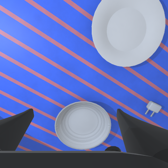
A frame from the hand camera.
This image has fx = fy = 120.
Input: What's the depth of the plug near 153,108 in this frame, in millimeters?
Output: 317 mm
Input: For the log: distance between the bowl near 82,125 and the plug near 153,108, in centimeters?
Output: 20.2 cm
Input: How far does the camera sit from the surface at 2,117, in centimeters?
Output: 33.6 cm
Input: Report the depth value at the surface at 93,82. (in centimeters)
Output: 31.0 cm
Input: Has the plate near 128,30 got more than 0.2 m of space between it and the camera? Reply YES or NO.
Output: YES
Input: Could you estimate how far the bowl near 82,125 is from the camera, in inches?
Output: 13.5 in
